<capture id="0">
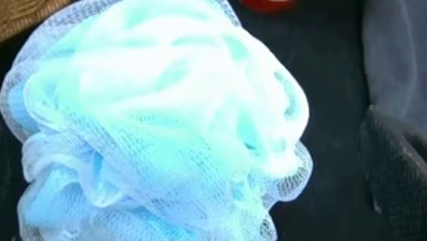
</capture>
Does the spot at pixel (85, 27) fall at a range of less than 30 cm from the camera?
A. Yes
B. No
A.
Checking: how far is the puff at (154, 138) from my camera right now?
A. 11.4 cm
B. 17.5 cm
B.
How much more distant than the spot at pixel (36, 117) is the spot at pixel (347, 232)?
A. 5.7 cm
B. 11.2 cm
B.
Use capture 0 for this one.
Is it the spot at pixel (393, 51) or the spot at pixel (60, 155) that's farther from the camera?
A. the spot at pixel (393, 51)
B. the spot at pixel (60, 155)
A.
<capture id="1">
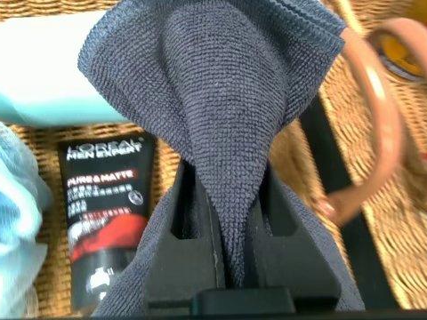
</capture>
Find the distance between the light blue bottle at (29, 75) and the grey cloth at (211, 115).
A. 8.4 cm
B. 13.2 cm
B.
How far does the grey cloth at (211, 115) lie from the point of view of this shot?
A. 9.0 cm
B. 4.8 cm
A.
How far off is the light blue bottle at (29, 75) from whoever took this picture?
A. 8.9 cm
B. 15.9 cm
B.
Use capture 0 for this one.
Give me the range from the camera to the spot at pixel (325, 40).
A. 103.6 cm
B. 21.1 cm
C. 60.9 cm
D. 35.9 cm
D.
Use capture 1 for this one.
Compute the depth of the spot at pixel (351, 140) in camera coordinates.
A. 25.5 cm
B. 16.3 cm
A.
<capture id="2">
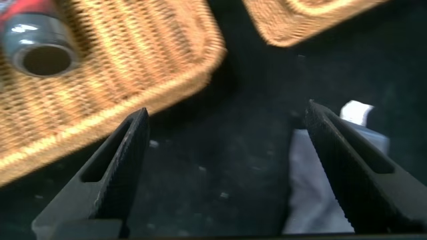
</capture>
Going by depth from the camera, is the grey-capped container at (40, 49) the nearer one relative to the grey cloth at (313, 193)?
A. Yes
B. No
A.
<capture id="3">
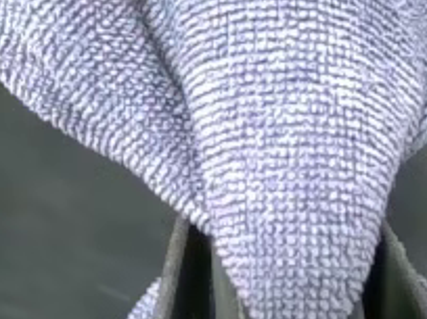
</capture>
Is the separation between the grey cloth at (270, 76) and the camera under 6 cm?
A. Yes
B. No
B.
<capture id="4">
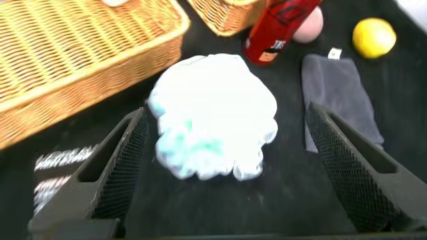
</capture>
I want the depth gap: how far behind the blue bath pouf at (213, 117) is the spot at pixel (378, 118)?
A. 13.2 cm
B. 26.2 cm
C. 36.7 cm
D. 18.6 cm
D.
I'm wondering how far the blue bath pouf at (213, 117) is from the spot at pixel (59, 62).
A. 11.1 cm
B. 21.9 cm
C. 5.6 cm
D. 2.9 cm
B.
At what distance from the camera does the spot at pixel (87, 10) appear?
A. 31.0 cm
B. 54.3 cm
A.
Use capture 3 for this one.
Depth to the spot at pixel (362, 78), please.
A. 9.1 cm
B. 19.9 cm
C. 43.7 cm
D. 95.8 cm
A.
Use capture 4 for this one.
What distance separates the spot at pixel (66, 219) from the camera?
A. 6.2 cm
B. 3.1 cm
A.
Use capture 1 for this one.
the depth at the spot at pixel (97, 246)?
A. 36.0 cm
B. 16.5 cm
B.
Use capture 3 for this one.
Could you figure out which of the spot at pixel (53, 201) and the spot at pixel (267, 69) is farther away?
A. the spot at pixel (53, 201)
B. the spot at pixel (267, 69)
A.
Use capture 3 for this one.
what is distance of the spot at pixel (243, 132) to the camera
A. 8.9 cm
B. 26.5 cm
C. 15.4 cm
A.
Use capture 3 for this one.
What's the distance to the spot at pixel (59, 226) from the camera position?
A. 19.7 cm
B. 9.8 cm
A.
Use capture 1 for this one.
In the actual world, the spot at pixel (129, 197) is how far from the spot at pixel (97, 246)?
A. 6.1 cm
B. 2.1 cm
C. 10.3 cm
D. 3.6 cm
D.
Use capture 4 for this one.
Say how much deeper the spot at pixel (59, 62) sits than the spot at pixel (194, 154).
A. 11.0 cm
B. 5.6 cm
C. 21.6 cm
B.
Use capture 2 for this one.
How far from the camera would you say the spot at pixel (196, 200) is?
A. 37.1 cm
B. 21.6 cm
B.
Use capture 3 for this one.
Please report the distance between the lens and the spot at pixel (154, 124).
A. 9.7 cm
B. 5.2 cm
A.
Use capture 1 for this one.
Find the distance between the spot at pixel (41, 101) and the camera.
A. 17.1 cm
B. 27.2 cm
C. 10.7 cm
A.
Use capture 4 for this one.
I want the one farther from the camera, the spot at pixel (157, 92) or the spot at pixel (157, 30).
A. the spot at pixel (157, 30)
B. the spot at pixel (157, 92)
A.
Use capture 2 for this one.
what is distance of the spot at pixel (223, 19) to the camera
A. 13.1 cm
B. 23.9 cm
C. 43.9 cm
B.
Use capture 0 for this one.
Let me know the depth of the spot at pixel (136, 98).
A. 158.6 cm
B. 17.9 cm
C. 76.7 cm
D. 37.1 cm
B.
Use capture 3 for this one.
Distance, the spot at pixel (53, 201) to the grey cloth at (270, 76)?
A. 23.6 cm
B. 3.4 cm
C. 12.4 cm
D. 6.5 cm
C.
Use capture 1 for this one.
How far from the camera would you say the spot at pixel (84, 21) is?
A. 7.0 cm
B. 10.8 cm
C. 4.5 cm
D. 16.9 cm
D.
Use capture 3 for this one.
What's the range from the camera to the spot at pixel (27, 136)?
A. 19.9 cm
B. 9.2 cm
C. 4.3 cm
A.
